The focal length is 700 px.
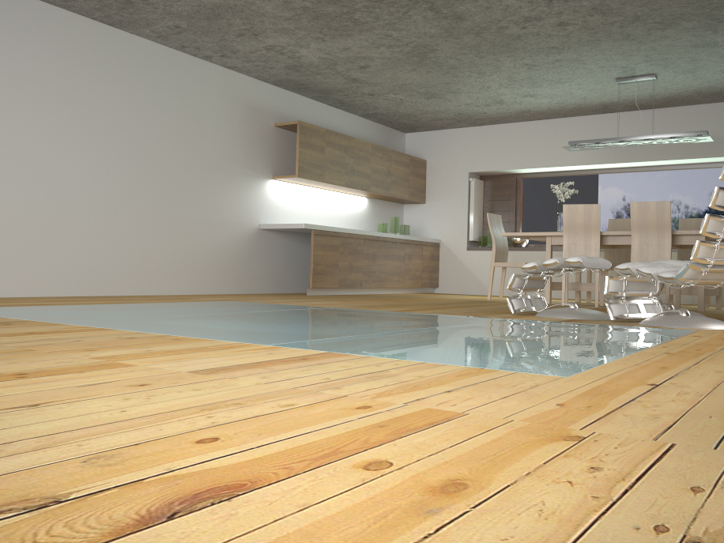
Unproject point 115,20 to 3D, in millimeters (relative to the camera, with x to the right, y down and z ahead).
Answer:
(-2187, -2226, 6179)

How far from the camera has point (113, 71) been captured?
6.36m

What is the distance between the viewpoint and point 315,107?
29.2ft

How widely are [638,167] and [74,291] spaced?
712 cm

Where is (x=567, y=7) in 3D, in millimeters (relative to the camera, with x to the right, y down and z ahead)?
(1653, -2119, 5570)

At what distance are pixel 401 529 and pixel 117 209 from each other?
618 cm

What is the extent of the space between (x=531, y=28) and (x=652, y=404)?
17.0ft

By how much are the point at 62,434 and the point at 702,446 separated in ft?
3.49

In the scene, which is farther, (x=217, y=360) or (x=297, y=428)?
(x=217, y=360)

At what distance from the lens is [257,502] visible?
2.77 ft

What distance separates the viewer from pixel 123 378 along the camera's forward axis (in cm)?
174

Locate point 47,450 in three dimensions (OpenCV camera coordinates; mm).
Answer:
(-468, 266, 1052)

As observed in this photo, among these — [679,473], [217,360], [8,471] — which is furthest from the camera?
[217,360]

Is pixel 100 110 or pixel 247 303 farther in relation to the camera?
pixel 100 110

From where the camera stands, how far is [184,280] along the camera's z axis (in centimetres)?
714

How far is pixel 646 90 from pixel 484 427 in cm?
770

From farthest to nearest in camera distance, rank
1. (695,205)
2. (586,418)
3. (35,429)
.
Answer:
(695,205) → (586,418) → (35,429)

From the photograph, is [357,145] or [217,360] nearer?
[217,360]

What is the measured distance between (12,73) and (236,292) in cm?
318

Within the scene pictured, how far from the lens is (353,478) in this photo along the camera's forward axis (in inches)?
37.4

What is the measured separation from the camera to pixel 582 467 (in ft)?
3.40

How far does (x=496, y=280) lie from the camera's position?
994 cm

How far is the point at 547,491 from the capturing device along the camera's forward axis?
918 millimetres
